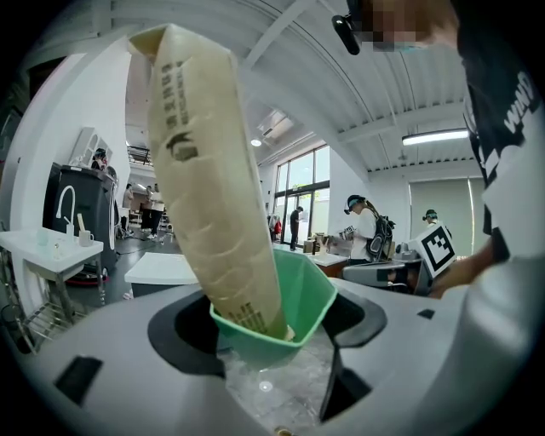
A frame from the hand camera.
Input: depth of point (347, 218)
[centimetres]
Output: Around 358.5 cm.
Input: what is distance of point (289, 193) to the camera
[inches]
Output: The camera is 239.0 in from point (289, 193).
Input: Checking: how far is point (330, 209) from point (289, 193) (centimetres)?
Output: roughly 246.2 cm
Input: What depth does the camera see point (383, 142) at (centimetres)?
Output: Depth: 182.0 cm.
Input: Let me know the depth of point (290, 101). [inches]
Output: Around 51.5 in.
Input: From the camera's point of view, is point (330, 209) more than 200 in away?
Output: No.
